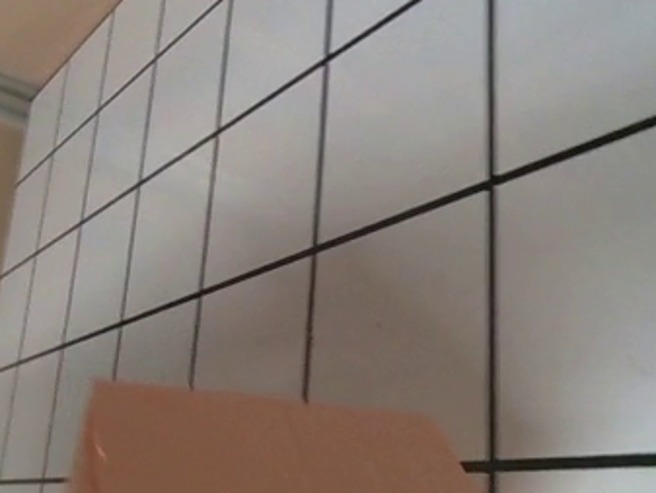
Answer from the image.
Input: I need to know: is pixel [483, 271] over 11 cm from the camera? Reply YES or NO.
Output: YES
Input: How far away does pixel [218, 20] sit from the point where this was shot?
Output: around 50.1 cm
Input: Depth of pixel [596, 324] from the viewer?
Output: around 23.2 cm
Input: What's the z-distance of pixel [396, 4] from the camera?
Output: around 35.7 cm
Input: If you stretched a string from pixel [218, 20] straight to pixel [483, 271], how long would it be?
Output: around 30.1 cm
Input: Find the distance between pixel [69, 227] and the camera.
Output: around 62.6 cm
